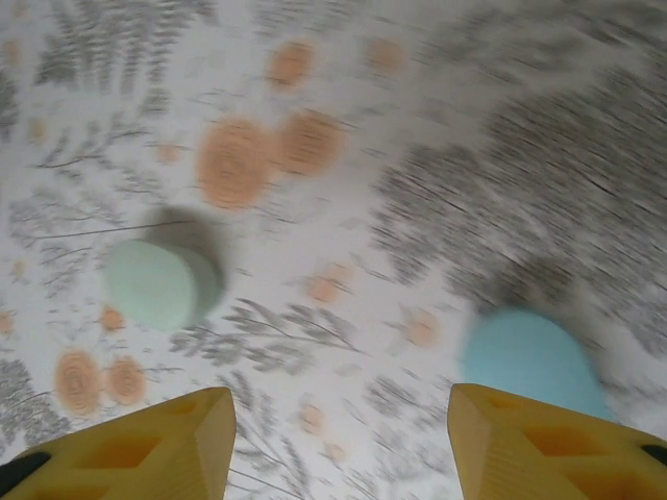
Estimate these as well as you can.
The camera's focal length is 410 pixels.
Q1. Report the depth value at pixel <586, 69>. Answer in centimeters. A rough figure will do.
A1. Depth: 15 cm.

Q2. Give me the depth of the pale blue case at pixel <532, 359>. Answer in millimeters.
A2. The depth is 134 mm.

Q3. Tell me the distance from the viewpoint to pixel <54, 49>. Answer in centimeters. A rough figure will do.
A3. Pixel <54, 49> sits about 25 cm away.

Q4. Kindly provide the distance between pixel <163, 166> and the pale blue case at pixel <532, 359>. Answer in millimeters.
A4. Looks like 200 mm.

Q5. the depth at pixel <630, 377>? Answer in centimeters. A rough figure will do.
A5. That's 14 cm.

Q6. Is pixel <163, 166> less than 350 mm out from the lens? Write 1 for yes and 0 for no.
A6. 1

